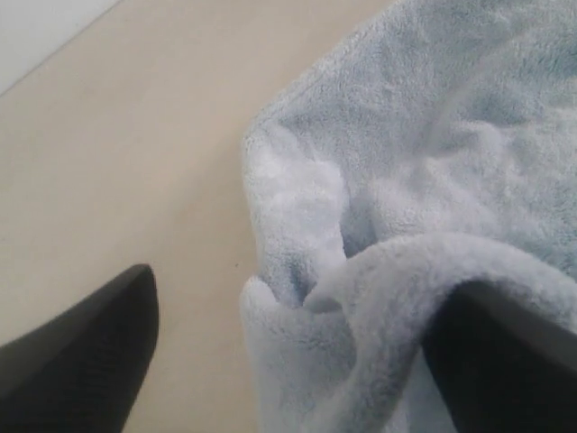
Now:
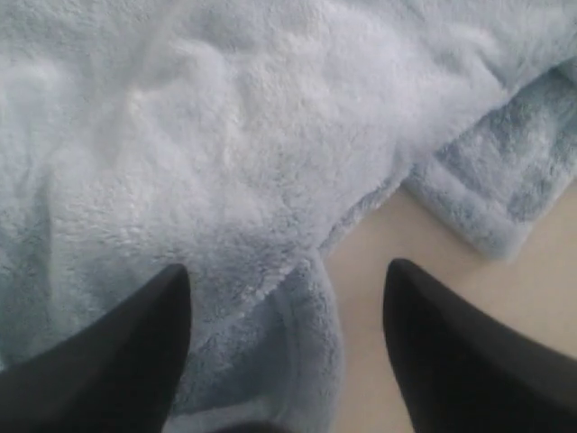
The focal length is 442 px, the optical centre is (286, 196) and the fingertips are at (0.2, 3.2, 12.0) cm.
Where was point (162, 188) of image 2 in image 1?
[457, 213]
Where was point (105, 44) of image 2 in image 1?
[400, 124]
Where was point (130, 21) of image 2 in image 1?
[418, 107]
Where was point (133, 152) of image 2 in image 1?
[434, 194]
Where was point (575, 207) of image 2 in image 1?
out of view
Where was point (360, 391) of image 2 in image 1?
out of view
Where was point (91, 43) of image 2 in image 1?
[389, 124]
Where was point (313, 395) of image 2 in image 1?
out of view
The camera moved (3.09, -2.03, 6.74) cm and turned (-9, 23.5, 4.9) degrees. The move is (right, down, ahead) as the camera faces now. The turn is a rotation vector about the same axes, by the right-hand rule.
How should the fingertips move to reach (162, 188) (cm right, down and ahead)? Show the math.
In image 1: (457, 213)
Lens distortion: small
Corrected for the turn = (457, 213) rotated by (9, -23.5, -4.9) degrees = (266, 137)
Disparity in x = 266 - 162 = 104 px
Pixels from centre = 266 - 286 = -20 px
Depth = (focal length · move right - pixels from centre · move ahead) / disparity = (442 · 3.09 - (-20) · 6.74) / 104 = (1365.78 - (-134.8)) / 104 = 1500.58 / 104 = 14.4 cm
Right of the camera = (x - centre x) · depth / focal length = (162 - 286) · 14.4 / 442 = -4.0 cm
Down from the camera = (y - centre y) · depth / focal length = (188 - 196) · 14.4 / 442 = -0.3 cm
From the fingertips = (right, down, depth) - fingertips = (-4.0, -0.3, 14.4) - (0.2, 3.2, 12.0) = (-4.2, -3.5, 2.4) cm
Between the fingers? no
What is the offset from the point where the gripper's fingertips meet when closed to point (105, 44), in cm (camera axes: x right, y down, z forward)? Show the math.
In image 1: (400, 124)
Lens distortion: small
Corrected for the turn = (400, 124) rotated by (9, -23.5, -4.9) degrees = (207, 49)
Disparity in x = 207 - 105 = 102 px
Pixels from centre = 207 - 286 = -79 px
Depth = (focal length · move right - pixels from centre · move ahead) / disparity = (442 · 3.09 - (-79) · 6.74) / 102 = (1365.78 - (-532.46)) / 102 = 1898.24 / 102 = 18.6 cm
Right of the camera ≈ -7.5 cm
Down from the camera ≈ -6.3 cm
From the fingertips = (right, down, depth) - fingertips = (-7.5, -6.3, 18.6) - (0.2, 3.2, 12.0) = (-7.7, -9.5, 6.6) cm
Between the fingers? no
